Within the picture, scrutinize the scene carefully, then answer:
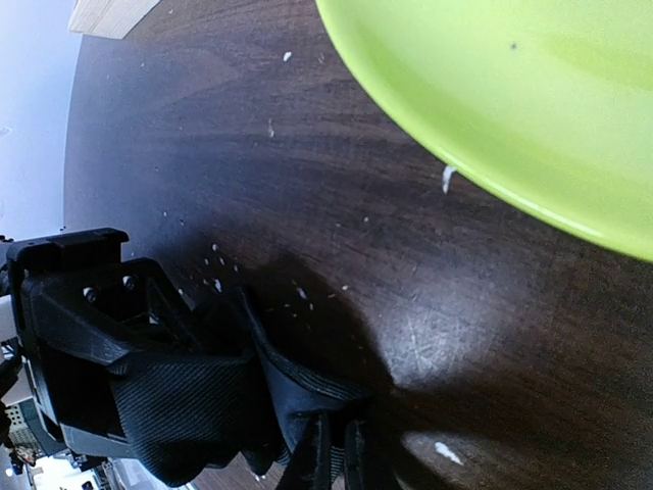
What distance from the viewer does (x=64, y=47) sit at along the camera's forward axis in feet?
1.495

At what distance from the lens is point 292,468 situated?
6.4 centimetres

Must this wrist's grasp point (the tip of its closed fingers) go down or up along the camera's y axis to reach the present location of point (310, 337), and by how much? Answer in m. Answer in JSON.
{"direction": "up", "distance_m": 0.026}

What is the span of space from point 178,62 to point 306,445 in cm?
18.0

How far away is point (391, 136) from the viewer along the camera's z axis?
0.079m

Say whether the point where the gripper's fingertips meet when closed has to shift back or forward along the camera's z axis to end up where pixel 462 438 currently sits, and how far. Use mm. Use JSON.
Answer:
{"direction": "back", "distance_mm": 20}

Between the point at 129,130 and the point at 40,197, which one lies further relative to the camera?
the point at 40,197

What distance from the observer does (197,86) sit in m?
0.139

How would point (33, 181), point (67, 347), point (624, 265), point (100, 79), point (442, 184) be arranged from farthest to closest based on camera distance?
point (33, 181), point (100, 79), point (67, 347), point (442, 184), point (624, 265)

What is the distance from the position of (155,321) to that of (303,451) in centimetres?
9.6

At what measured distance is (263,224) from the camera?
4.44 inches

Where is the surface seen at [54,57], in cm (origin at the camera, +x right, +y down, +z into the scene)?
(-53.4, -35.6, 45.0)

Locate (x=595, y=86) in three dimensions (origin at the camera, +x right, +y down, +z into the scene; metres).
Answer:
(0.046, -0.028, 0.044)

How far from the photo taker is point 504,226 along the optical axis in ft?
0.210

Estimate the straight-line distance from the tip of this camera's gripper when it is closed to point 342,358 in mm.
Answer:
22

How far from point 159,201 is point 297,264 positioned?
0.364 ft

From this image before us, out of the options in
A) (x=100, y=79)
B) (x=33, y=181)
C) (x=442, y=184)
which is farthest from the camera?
(x=33, y=181)

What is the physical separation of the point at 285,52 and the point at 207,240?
80 millimetres

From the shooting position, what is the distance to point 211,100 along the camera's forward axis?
5.17 inches

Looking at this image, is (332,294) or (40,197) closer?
(332,294)

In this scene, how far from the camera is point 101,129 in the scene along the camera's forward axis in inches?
10.84

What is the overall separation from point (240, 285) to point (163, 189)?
83 mm

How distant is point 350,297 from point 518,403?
5.1cm

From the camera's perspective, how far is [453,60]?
0.192ft

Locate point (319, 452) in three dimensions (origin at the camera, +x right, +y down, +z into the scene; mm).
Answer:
(-3, 49, 71)

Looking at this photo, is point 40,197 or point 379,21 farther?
point 40,197

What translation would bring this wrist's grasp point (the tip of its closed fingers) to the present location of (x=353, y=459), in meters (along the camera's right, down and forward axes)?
(0.004, -0.002, -0.020)
